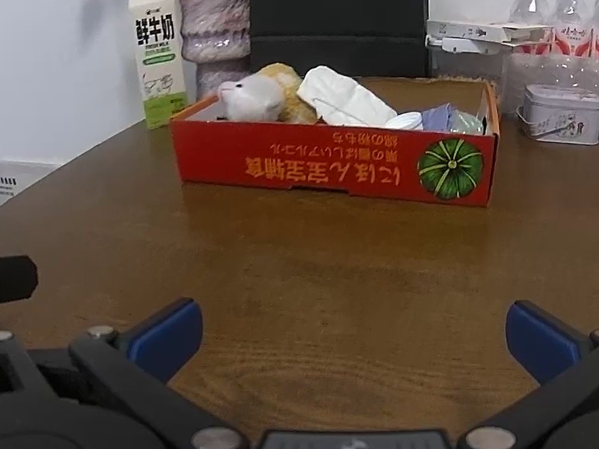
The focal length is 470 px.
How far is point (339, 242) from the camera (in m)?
0.373
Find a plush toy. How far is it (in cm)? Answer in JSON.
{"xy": [254, 98], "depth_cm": 43.6}
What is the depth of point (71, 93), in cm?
89.5
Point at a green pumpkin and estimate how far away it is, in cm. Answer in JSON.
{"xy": [450, 169], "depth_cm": 41.2}
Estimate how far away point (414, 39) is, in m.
0.595
